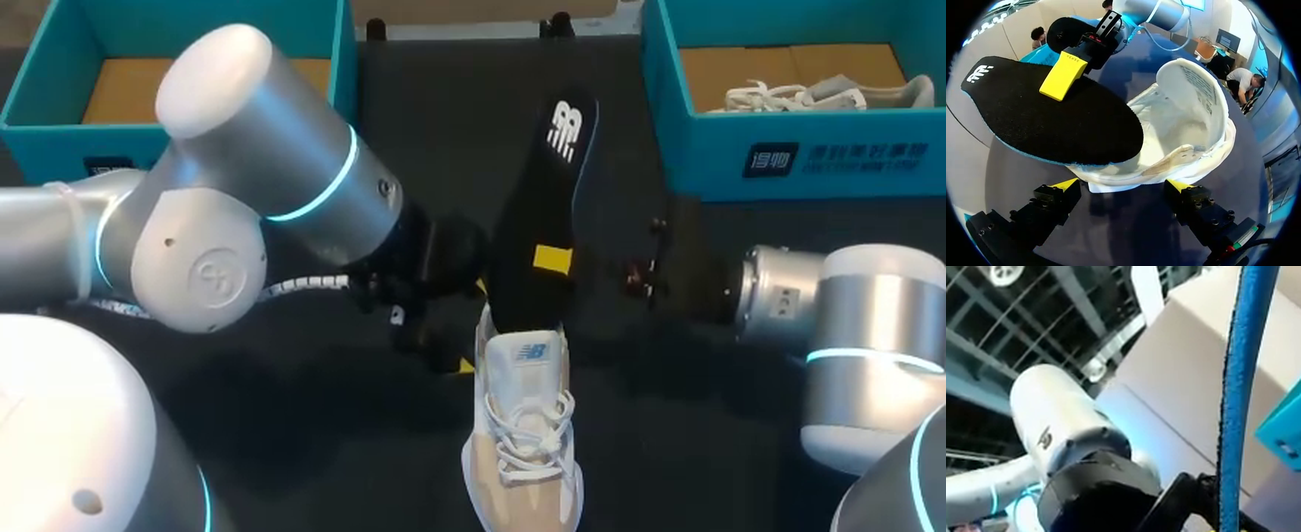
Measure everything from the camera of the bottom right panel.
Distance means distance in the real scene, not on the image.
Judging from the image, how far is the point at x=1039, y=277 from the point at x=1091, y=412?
~5.39 m
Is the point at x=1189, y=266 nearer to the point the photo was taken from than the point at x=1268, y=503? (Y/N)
N
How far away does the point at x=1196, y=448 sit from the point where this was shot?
~1.89 m
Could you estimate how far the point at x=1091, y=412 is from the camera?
~0.29 m
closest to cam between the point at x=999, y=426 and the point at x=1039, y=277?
the point at x=1039, y=277
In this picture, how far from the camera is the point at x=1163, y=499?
~0.19 m
